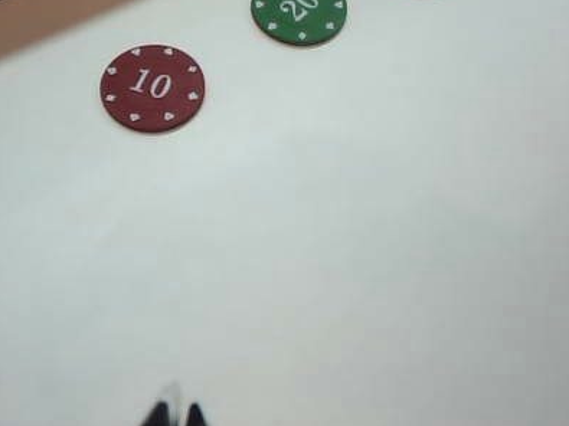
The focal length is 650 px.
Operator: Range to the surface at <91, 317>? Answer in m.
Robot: 0.198m
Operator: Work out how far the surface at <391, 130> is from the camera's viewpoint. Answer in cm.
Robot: 23.7cm
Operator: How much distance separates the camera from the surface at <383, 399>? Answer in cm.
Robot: 19.6cm
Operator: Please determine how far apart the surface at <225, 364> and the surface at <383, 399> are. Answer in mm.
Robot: 47mm
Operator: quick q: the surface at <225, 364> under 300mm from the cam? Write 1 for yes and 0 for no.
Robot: 1
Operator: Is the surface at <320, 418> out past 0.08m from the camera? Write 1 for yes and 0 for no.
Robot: 1
